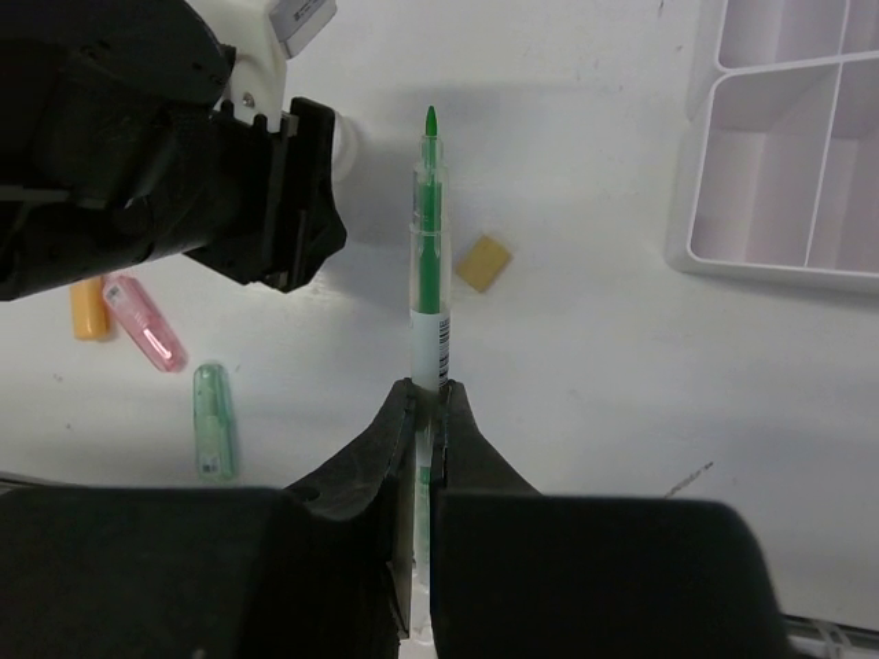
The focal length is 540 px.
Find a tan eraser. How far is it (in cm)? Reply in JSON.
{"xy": [489, 257], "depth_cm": 35.2}
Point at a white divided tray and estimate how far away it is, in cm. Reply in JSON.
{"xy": [776, 195], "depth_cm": 28.0}
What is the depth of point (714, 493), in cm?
33.1
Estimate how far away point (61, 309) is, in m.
0.431
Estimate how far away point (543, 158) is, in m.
0.354
